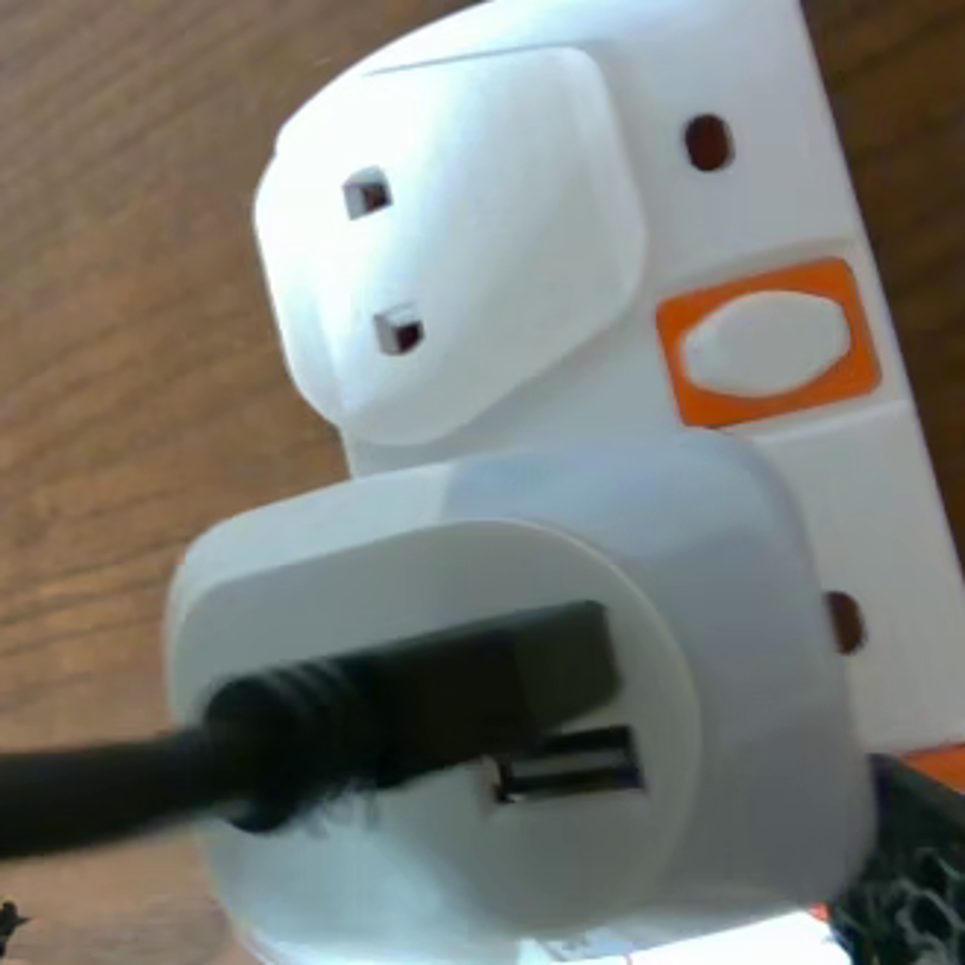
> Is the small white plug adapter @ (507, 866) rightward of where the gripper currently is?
Yes.
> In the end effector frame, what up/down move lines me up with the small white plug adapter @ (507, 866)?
0.009 m up.
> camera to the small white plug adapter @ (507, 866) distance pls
About 0.084 m.
